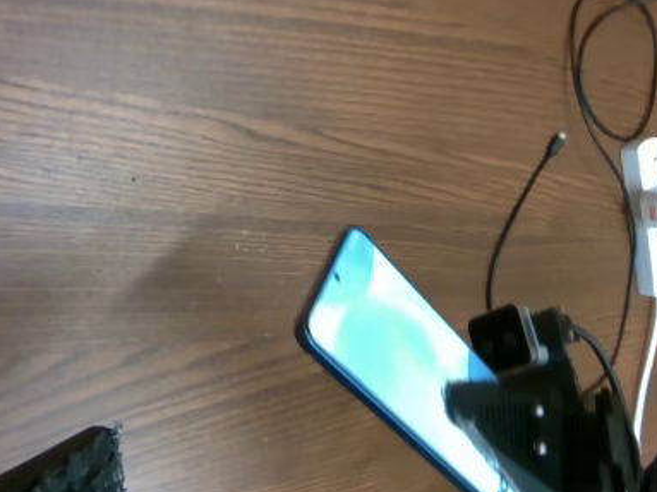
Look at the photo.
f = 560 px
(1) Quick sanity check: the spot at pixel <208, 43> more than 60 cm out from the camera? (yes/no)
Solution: No
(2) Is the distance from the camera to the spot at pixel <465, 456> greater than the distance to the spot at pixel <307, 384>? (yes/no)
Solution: No
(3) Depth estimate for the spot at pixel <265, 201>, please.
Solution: The image puts the spot at pixel <265, 201> at a depth of 42.4 cm.
